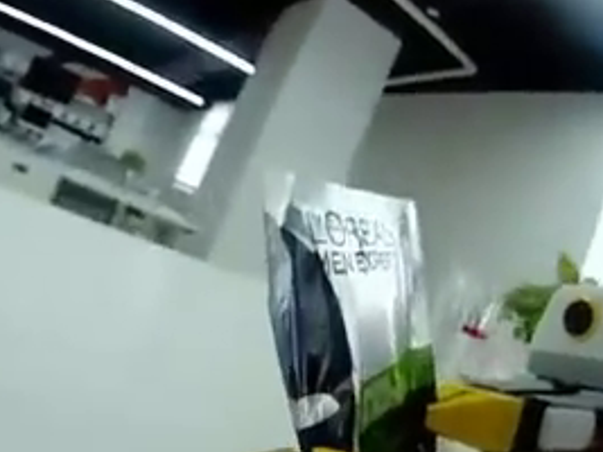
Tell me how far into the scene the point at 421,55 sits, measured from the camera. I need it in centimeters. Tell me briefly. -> In this image, the depth of the point at 421,55 is roughly 357.9 cm.
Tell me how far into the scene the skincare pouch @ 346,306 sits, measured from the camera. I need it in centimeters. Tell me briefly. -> In this image, the depth of the skincare pouch @ 346,306 is roughly 14.2 cm.
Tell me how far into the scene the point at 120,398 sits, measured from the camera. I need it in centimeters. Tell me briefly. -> In this image, the depth of the point at 120,398 is roughly 29.2 cm.
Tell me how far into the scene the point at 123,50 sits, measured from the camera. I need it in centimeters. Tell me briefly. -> In this image, the depth of the point at 123,50 is roughly 502.1 cm.
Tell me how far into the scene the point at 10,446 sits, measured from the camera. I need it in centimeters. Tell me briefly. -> In this image, the depth of the point at 10,446 is roughly 18.0 cm.
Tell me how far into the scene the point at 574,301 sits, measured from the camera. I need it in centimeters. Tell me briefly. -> In this image, the depth of the point at 574,301 is roughly 25.7 cm.
